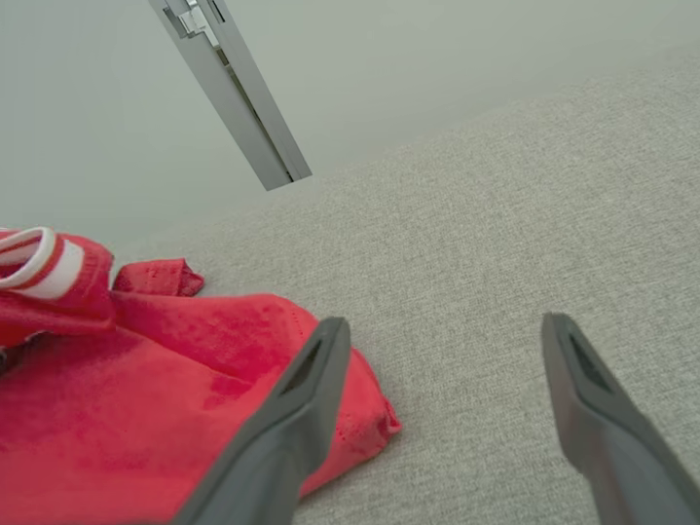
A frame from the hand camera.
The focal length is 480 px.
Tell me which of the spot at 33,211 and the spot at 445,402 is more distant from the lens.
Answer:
spot at 33,211
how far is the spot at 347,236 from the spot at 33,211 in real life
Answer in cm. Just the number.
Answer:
67.2
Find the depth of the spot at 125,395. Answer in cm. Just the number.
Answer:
21.1
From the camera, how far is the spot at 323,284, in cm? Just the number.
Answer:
26.9
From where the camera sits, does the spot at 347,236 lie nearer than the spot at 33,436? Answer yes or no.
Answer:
No
